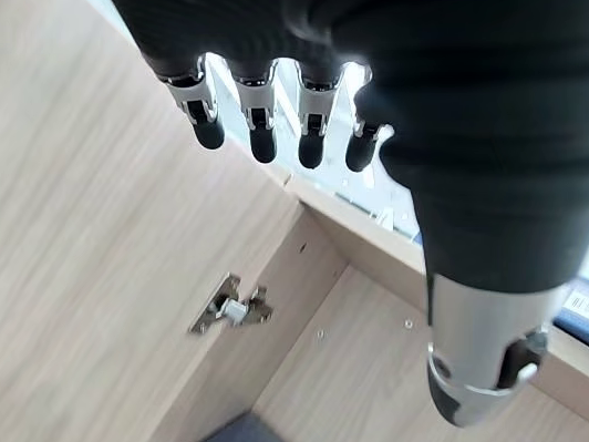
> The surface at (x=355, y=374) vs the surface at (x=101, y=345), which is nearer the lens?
surface at (x=101, y=345)
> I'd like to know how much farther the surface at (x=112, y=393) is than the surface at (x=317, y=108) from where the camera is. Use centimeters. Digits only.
9.8
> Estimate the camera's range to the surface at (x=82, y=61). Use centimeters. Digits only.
16.2
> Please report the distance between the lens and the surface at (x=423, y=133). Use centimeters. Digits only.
6.0
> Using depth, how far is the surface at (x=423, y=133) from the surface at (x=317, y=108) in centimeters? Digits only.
10.3
